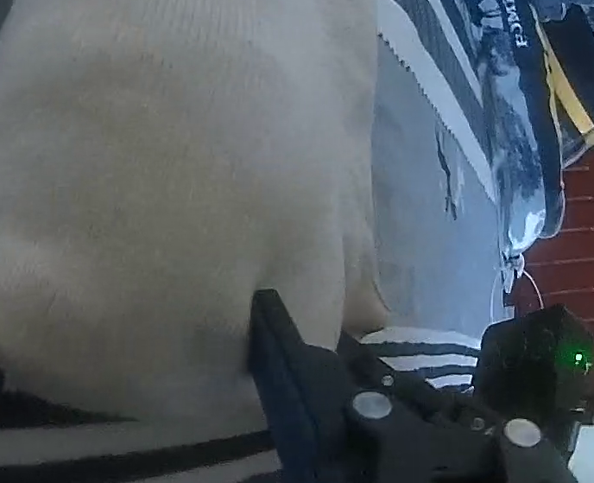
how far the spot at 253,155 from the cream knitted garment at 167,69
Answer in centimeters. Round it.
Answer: 3
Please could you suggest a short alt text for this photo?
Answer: Black gripper touching beige fabric on a patterned surface
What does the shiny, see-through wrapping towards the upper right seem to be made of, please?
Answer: Clear plastic
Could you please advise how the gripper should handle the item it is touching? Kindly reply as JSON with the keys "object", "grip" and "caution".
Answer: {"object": "beige knitted fabric", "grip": "pinch a fold of the fabric gently between the jaws", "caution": "lift slowly to avoid snagging or stretching the knit"}
